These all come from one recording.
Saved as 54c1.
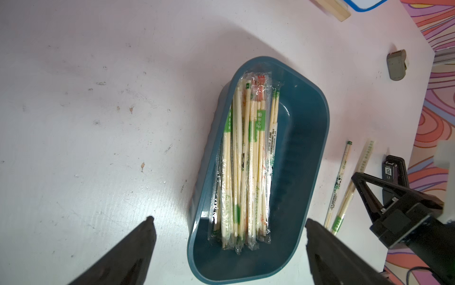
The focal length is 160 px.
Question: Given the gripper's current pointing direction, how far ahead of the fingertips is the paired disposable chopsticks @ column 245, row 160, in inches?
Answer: It's 4.8 inches.

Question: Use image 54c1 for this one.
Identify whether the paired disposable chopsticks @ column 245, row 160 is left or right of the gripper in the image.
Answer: Easy: right.

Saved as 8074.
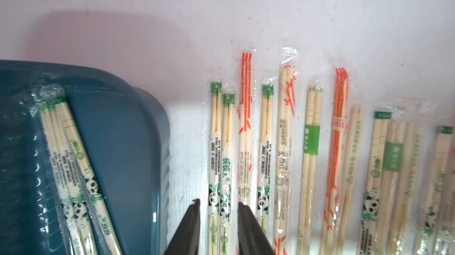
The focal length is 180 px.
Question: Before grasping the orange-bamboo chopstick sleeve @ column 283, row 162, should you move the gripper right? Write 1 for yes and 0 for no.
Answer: 1

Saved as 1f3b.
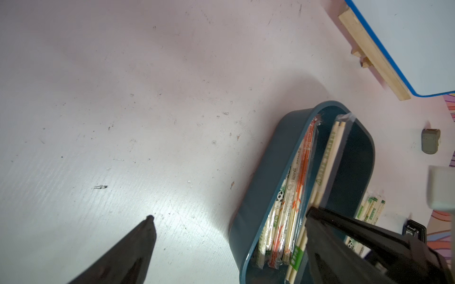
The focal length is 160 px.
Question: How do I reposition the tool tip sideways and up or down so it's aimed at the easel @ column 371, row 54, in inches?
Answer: 8.9 inches to the right and 3.5 inches up to line up with the easel @ column 371, row 54.

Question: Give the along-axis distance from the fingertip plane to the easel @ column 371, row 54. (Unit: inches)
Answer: The easel @ column 371, row 54 is 8.5 inches ahead.

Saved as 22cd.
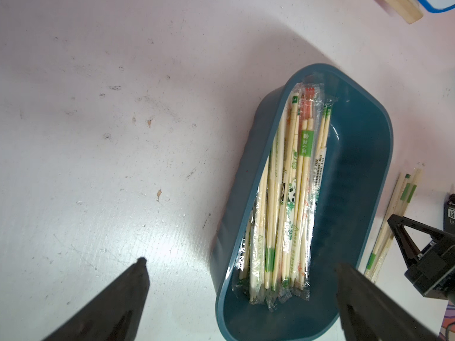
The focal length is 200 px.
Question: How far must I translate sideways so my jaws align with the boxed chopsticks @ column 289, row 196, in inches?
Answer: 2.3 inches to the right, approximately.

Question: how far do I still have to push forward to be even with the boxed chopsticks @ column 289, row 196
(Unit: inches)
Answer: Around 4.8 inches to go.

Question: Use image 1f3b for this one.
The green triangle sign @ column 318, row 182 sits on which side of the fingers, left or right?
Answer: It's right for the green triangle sign @ column 318, row 182.

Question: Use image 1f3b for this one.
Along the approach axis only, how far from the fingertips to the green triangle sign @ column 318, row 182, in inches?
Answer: Around 3.5 inches to go.

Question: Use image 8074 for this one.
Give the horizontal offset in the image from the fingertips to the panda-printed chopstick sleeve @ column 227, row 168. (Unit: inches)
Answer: Something like 0.4 inches to the right.

